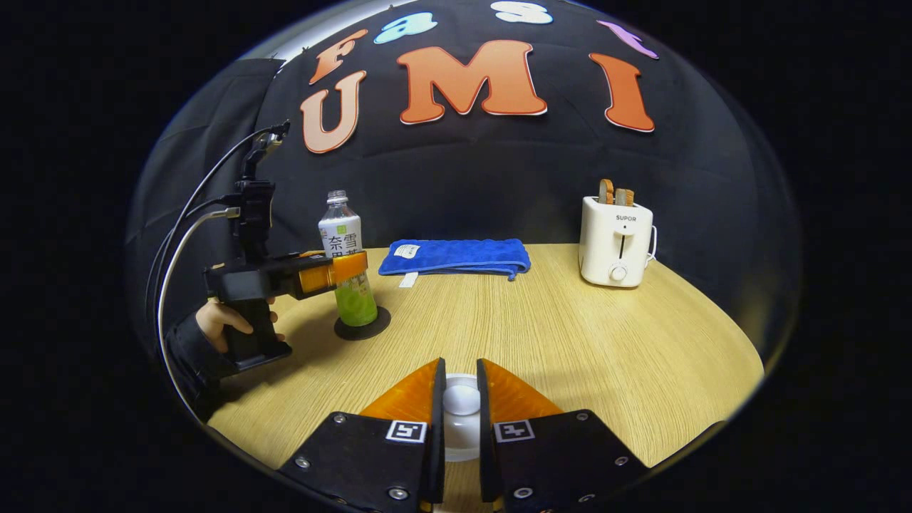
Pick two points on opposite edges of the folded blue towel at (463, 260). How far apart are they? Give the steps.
Real size ≈ 34.9 cm
Edges: (384, 260), (529, 260)
Size in pixels = 529 − 384 = 145 px
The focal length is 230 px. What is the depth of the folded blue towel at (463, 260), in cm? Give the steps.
Depth = focal length × real size ÷ size in pixels = 230 × 34.9 ÷ 145 = 55.4 cm
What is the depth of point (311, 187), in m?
0.575
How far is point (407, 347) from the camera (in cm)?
26.9
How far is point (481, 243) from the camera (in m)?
0.603
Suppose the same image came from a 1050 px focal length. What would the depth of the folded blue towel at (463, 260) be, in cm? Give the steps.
Depth = focal length × real size ÷ size in pixels = 1050 × 34.9 ÷ 145 = 252.7 cm
